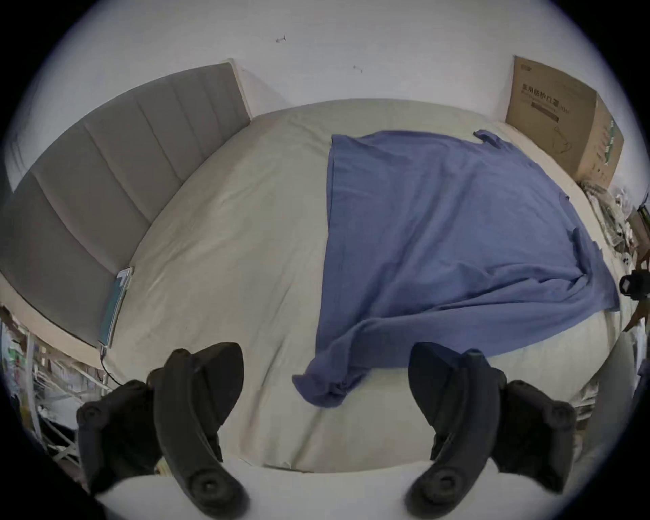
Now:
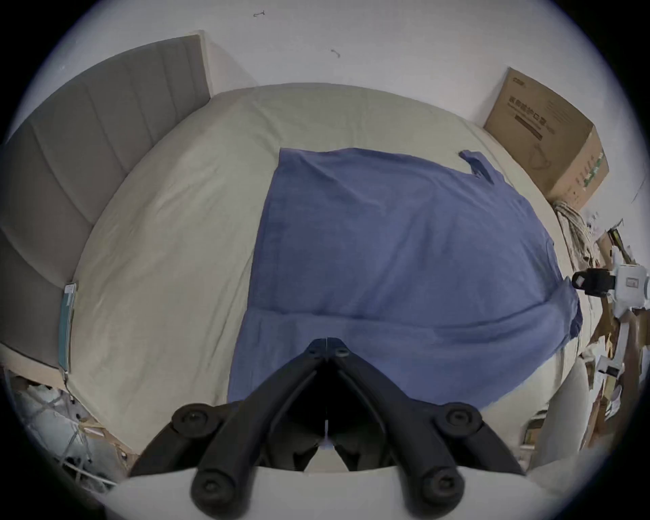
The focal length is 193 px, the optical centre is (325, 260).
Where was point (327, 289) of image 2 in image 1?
[388, 247]
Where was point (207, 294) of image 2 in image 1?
[276, 259]
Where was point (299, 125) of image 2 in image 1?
[341, 133]
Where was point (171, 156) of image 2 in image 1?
[226, 165]
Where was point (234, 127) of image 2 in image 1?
[281, 139]
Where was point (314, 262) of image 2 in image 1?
[374, 228]
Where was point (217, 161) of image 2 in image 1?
[273, 164]
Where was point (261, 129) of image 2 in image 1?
[307, 139]
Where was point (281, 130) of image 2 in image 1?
[325, 138]
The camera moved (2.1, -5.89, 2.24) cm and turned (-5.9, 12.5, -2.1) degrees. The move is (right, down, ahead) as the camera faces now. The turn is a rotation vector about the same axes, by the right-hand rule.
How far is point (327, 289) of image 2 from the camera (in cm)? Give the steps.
Same point in image 1: (388, 247)
Lens distortion: small
Without the rotation = (388, 247) rotated by (5.9, -12.5, 2.1) degrees = (345, 229)
Shift in y = 229 − 289 = -60 px
Pixels from centre = 229 − 260 = -31 px
Depth = (focal length × move down − pixels from centre × move ahead) ÷ shift = (193 × (-5.89) − (-31) × 2.24) ÷ (-60) = (-1136.77 − (-69.44)) ÷ (-60) = -1067.33 ÷ (-60) = 17.8 cm
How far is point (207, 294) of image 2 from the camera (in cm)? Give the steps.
Same point in image 1: (276, 259)
Lens distortion: too large to triangulate
Depth ≈ 17.1 cm
